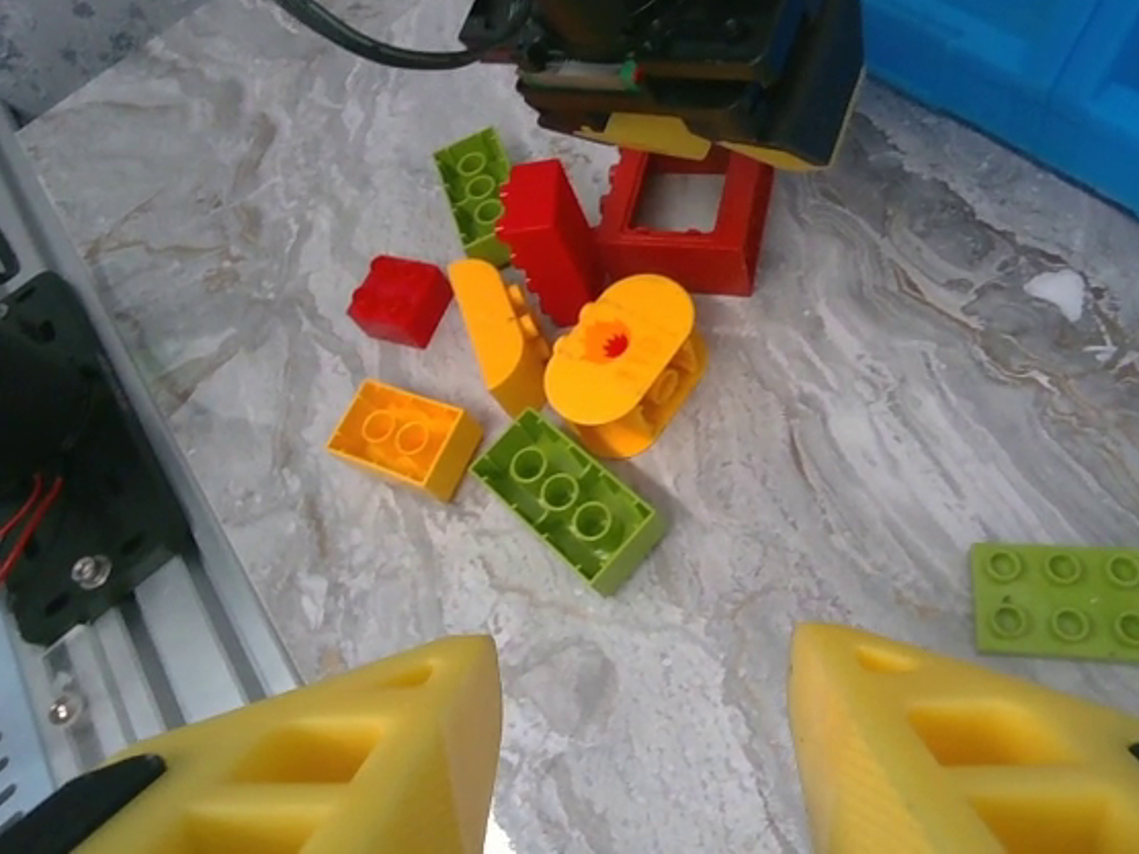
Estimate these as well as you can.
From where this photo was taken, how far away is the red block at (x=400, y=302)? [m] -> 0.327 m.
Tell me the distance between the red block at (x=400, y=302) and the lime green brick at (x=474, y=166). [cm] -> 7.7 cm.
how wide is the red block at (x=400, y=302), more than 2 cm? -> Yes.
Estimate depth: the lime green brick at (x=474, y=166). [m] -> 0.364 m.
